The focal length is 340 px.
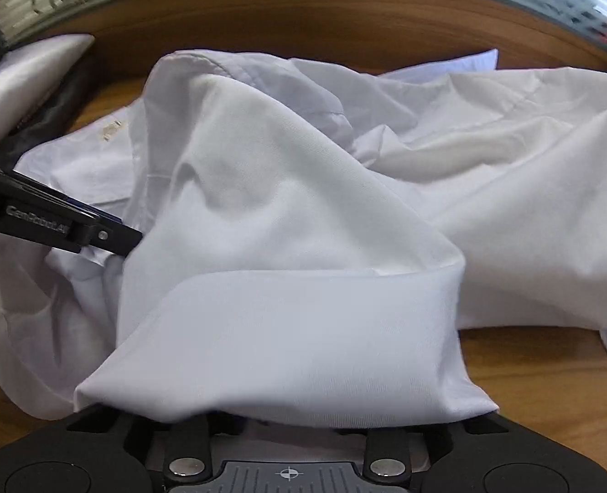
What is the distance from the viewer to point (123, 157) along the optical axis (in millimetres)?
247

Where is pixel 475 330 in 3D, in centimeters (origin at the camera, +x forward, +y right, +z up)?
(18.4, 10.7, -4.9)

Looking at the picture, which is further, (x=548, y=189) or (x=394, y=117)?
(x=394, y=117)

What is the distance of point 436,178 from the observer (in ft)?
0.700

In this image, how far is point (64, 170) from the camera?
0.229 metres

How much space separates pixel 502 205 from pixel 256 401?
15.0 cm

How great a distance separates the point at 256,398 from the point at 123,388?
0.105ft

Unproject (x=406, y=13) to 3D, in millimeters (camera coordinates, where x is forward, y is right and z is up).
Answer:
(355, 136, 312)

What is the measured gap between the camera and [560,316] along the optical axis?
15.4 centimetres

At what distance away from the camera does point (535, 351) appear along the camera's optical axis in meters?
0.172

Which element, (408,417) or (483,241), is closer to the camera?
(408,417)

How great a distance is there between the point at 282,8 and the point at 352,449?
48.0 cm

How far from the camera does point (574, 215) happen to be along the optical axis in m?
0.136

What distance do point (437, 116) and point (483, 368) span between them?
9.59 inches

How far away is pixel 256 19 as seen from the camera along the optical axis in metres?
0.386

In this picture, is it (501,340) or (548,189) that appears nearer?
(548,189)

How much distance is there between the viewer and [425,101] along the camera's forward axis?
1.013ft

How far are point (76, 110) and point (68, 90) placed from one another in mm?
34

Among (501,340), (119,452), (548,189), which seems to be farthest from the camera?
(501,340)

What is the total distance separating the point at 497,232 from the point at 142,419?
16.8 centimetres

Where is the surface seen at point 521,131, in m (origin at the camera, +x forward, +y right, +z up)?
(0.198, 0.158, 0.088)

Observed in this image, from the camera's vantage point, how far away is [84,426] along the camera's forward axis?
0.188 ft

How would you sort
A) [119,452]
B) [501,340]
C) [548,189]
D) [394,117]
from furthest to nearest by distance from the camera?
[394,117], [501,340], [548,189], [119,452]
